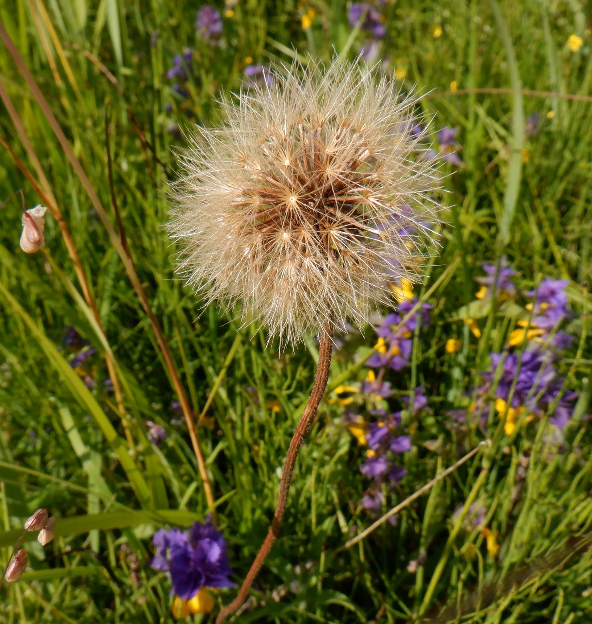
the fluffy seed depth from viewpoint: 6.8 in.
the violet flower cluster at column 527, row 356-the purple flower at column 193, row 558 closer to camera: The purple flower.
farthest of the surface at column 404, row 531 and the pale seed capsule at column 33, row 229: The surface at column 404, row 531.
